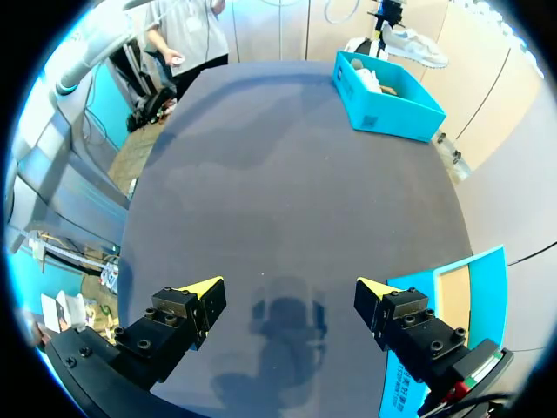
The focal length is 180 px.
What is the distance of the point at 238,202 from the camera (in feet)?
1.236

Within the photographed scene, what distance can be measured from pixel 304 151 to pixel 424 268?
40.1cm

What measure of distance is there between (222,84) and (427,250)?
3.005 ft

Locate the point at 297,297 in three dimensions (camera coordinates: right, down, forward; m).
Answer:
(0.012, 0.150, 0.307)

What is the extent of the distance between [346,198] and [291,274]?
199mm

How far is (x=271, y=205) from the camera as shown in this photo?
0.375m

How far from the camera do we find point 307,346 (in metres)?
0.270

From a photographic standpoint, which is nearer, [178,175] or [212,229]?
[212,229]

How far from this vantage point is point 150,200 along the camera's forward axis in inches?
14.88

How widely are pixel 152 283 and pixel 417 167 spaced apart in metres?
0.745

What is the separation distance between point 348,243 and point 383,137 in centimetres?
35.3

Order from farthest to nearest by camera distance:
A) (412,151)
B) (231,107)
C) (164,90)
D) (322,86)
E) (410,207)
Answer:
(164,90) → (322,86) → (231,107) → (412,151) → (410,207)

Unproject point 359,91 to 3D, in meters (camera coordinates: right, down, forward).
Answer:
(0.185, -0.328, 0.386)

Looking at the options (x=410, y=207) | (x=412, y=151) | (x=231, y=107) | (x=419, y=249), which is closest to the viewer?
(x=419, y=249)

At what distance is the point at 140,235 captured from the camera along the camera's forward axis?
0.341 meters

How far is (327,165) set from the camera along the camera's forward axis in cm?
41.7

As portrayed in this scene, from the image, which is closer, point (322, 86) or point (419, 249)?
point (419, 249)

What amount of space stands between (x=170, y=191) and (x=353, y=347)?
541mm

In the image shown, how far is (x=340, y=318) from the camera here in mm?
290

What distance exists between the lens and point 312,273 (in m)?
0.323

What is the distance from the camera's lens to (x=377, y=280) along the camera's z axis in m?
0.317

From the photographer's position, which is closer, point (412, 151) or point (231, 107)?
point (412, 151)

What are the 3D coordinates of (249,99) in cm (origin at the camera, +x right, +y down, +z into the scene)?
(-14.2, -39.1, 52.7)
